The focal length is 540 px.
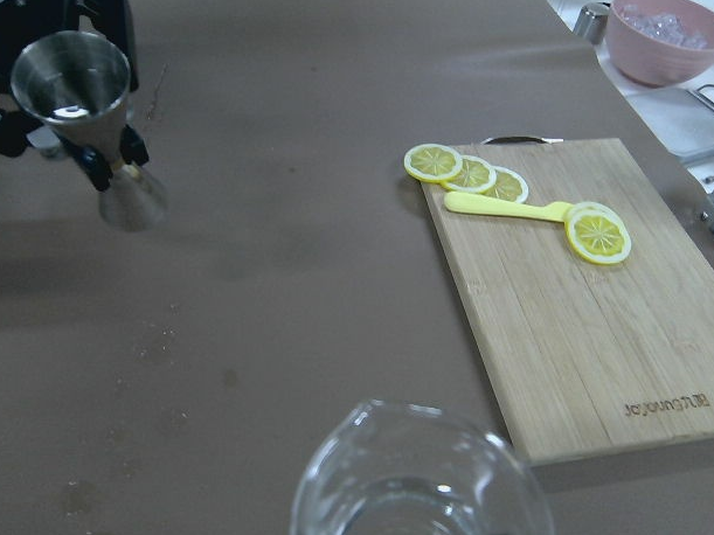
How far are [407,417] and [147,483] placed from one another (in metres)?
0.179

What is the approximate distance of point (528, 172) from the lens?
1.808 feet

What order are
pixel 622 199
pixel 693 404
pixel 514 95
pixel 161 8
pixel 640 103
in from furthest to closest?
1. pixel 640 103
2. pixel 161 8
3. pixel 514 95
4. pixel 622 199
5. pixel 693 404

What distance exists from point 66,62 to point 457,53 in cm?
58.4

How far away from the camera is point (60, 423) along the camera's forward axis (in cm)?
36.9

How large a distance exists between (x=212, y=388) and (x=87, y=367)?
3.67 inches

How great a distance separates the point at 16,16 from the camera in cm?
28.1

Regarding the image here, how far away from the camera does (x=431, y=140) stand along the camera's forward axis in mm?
598

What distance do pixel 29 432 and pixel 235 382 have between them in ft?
0.451

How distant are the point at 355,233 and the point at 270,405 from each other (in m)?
0.184

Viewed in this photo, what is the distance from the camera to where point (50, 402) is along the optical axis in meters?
0.377

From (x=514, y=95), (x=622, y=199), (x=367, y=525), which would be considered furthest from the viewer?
(x=514, y=95)

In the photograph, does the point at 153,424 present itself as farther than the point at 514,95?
No

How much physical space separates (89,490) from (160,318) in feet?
0.434

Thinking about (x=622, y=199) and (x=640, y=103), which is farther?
(x=640, y=103)

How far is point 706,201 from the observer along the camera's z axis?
0.537 m

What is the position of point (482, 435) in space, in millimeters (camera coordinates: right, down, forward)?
(89, 120, 386)

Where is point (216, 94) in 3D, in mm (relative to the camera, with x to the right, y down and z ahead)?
(-160, -199, 619)

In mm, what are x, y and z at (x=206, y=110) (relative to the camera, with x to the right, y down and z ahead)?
(-167, -174, 598)

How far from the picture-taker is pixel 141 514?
338 millimetres

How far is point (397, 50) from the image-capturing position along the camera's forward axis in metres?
0.712

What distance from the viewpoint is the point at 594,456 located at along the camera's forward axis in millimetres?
382

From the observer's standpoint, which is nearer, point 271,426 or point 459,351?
point 271,426
